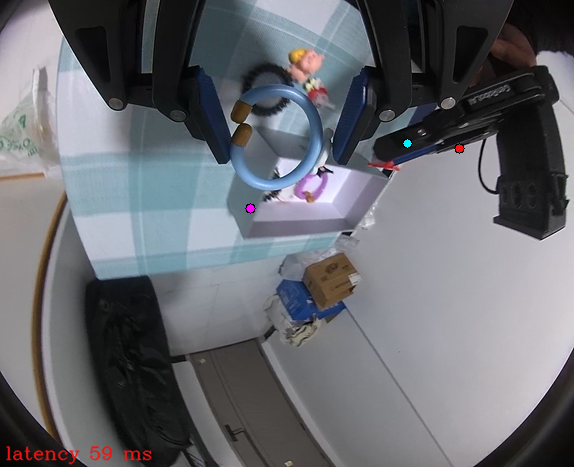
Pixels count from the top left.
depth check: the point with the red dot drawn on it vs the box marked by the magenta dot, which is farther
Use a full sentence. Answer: Looking at the point with the red dot drawn on it and the box marked by the magenta dot, the one further back is the point with the red dot drawn on it.
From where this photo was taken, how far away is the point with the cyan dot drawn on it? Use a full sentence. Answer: As far as I can tell, the point with the cyan dot drawn on it is 12.4 cm from the camera.
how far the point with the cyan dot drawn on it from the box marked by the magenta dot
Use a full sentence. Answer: Going straight from the point with the cyan dot drawn on it to the box marked by the magenta dot covers 14.3 cm.
